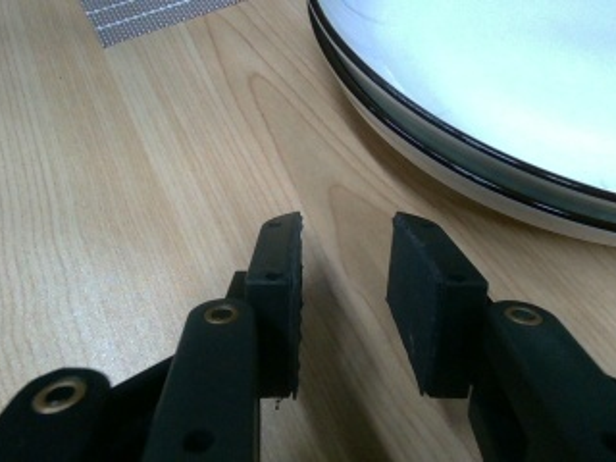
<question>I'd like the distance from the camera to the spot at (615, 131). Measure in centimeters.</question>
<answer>12.1 cm</answer>
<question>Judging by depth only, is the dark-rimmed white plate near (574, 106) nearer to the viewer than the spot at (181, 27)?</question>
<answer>yes</answer>
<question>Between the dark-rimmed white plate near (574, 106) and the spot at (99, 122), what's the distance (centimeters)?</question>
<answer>15.5 cm</answer>
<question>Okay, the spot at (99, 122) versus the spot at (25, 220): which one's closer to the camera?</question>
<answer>the spot at (25, 220)</answer>
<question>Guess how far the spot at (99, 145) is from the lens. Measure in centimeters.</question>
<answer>13.9 cm</answer>
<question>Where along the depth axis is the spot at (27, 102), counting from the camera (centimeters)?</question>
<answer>15.1 cm</answer>
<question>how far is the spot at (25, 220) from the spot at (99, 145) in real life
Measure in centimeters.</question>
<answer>3.3 cm</answer>
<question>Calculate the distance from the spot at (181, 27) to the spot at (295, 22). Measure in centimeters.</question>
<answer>4.7 cm</answer>
